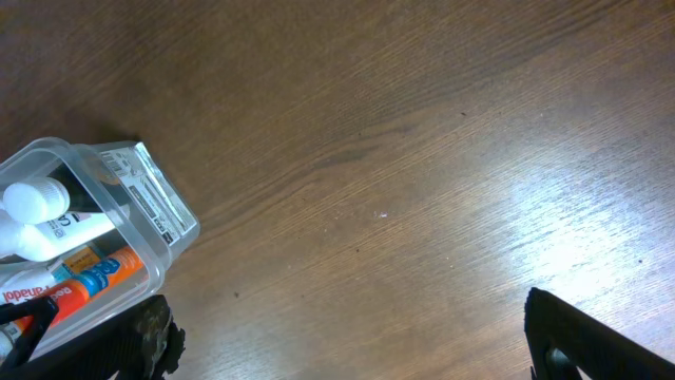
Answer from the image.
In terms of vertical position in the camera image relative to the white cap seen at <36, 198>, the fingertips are further down.
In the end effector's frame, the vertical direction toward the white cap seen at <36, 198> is down.
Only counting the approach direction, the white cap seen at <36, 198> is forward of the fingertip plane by 0.13 metres.
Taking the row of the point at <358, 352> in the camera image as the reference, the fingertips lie above it.
